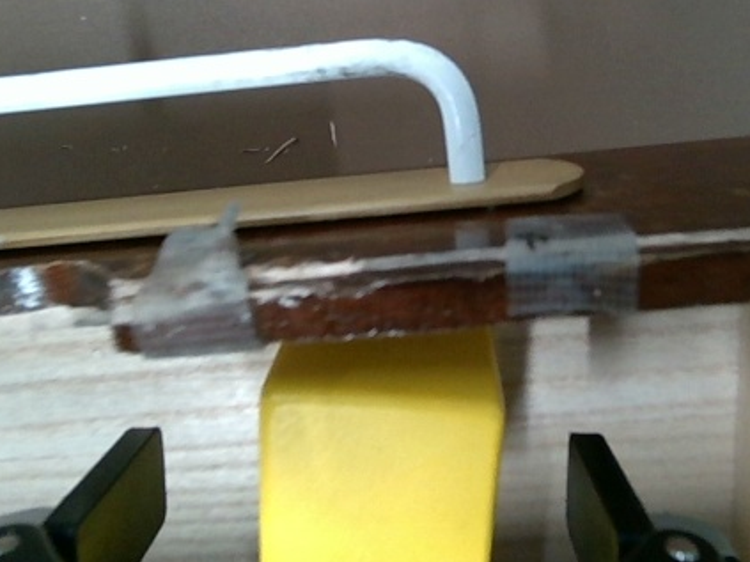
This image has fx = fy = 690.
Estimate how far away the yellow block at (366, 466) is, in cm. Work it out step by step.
Real span ~ 5.0 cm
Edge pixels: (261, 466), (497, 466)
Span in pixels = 497 - 261 = 236 px
Distance = focal length * real span / span in pixels = 690 * 5.0 / 236 = 14.6 cm
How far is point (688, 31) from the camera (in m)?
0.278
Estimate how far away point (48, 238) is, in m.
0.133
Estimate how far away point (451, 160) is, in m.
0.140
